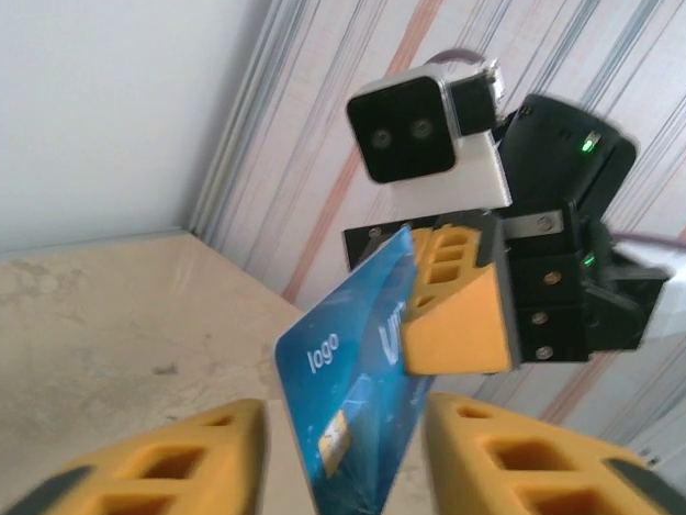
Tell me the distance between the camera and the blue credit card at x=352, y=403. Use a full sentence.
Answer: The camera's distance to the blue credit card at x=352, y=403 comes out to 9.7 centimeters.
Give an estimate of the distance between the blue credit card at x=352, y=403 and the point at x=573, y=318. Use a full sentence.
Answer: The segment joining the blue credit card at x=352, y=403 and the point at x=573, y=318 has a length of 11.8 centimeters.
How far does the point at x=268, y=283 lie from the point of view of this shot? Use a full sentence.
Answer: The image puts the point at x=268, y=283 at a depth of 90.8 centimeters.
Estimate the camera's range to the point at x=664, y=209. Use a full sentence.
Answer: The camera is separated from the point at x=664, y=209 by 62.8 centimeters.
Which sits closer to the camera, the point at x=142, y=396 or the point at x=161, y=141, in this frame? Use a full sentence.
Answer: Comparing the point at x=142, y=396 with the point at x=161, y=141, the nearer to the camera is the point at x=142, y=396.
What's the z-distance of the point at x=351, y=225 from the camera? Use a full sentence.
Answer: From the lens, the point at x=351, y=225 is about 82.1 centimeters away.
